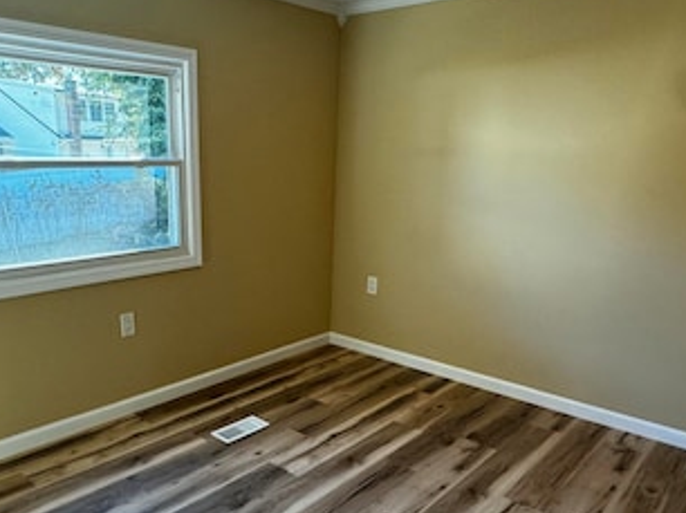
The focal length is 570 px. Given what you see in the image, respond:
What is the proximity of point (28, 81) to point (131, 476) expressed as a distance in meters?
1.77

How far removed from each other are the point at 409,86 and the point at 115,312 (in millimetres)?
2193

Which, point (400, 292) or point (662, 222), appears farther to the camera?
point (400, 292)

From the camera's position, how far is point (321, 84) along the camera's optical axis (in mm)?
3802

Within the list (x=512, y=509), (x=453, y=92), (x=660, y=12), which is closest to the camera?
(x=512, y=509)

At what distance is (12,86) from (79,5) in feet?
1.53

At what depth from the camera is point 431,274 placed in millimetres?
3692

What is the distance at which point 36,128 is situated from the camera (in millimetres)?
2468

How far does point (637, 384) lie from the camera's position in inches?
118

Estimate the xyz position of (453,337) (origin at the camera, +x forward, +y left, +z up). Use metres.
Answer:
(3.63, -0.67, -0.54)

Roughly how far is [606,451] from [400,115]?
2.23m

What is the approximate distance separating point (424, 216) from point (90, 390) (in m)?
2.22

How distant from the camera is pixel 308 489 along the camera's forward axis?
7.55ft

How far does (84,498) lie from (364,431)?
1382 millimetres

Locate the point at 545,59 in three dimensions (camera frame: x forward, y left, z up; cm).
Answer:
(317, -100, 96)

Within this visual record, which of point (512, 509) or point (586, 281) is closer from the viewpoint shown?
point (512, 509)

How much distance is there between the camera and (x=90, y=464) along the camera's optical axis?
2388 millimetres

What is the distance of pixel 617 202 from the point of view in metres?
3.02

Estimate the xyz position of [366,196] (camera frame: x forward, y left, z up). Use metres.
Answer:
(3.92, -0.12, 0.37)

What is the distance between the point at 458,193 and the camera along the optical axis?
3.55 metres

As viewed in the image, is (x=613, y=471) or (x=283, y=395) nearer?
(x=613, y=471)

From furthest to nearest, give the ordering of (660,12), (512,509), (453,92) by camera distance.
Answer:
(453,92)
(660,12)
(512,509)

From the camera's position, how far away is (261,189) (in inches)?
137
